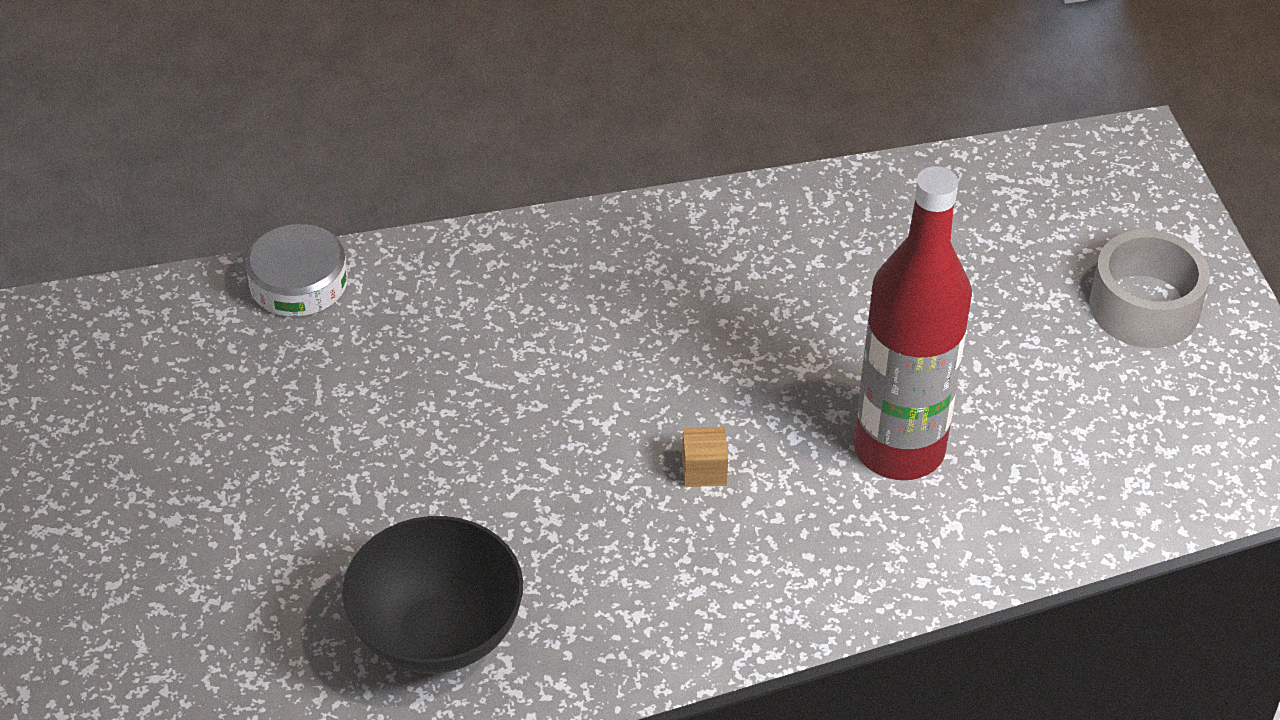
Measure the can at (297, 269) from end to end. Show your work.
Real size ≈ 8.3 cm
Edges: (248, 277), (345, 263)
Size in pixels = √((345 - 248)² + (277 - 263)²) = 98 px
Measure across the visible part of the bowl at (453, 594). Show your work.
Real size ≈ 13.6 cm
Edges: (342, 594), (522, 594)
Size in pixels = 522 - 342 = 180 px
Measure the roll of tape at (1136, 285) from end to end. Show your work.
Real size ≈ 9.3 cm
Edges: (1094, 276), (1203, 301)
Size in pixels = √((1203 - 1094)² + (301 - 276)²) = 112 px
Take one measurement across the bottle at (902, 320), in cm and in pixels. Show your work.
Real size ≈ 7.4 cm
Edges: (869, 315), (965, 330)
Size in pixels = √((965 - 869)² + (330 - 315)²) = 97 px
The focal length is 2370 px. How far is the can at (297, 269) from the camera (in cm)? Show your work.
Depth = focal length · real size / size in pixels = 2370 · 8.3 / 98 = 200.7 cm
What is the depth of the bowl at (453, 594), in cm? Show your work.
Depth = focal length · real size / size in pixels = 2370 · 13.6 / 180 = 179.1 cm
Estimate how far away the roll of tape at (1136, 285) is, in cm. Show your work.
Depth = focal length · real size / size in pixels = 2370 · 9.3 / 112 = 196.8 cm
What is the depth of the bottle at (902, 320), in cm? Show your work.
Depth = focal length · real size / size in pixels = 2370 · 7.4 / 97 = 180.8 cm
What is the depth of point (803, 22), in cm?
347.3
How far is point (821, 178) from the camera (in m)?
2.156
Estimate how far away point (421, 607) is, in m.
1.831
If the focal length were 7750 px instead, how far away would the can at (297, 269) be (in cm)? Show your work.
Depth = focal length · real size / size in pixels = 7750 · 8.3 / 98 = 656.4 cm
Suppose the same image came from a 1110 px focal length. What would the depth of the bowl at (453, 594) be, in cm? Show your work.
Depth = focal length · real size / size in pixels = 1110 · 13.6 / 180 = 83.9 cm
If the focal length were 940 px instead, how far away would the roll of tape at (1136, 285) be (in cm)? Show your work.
Depth = focal length · real size / size in pixels = 940 · 9.3 / 112 = 78.1 cm
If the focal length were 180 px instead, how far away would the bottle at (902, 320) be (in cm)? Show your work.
Depth = focal length · real size / size in pixels = 180 · 7.4 / 97 = 13.7 cm
